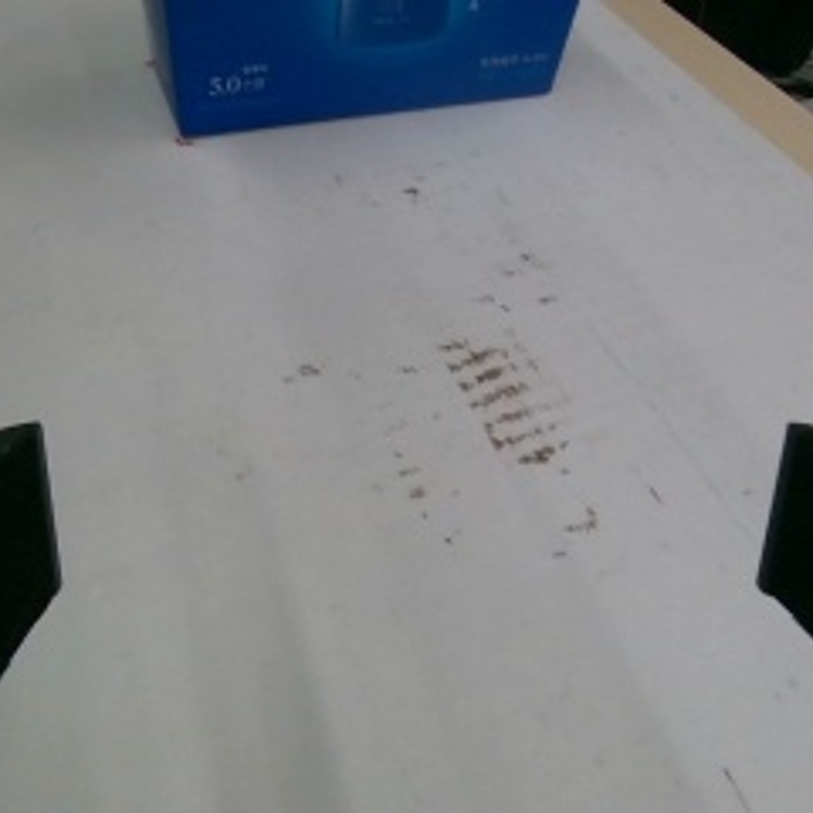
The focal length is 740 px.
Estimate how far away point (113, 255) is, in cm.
36.4
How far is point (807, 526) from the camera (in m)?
0.09
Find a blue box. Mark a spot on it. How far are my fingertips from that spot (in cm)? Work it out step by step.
Where the fingertips would meet: at (399, 448), depth: about 11.2 cm
Blue box: at (360, 52), depth: about 42.1 cm
Forward = object depth - fingertip depth = 42.1 - 11.2 = 30.9 cm
Right of the fingertips: about 0.2 cm
Down from the fingertips: about -20.9 cm
Straight-line distance = sqrt(forward^2 + right^2 + down^2) = sqrt(30.9^2 + 0.2^2 + (-20.9)^2) = 37.3 cm
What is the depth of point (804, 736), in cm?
23.6
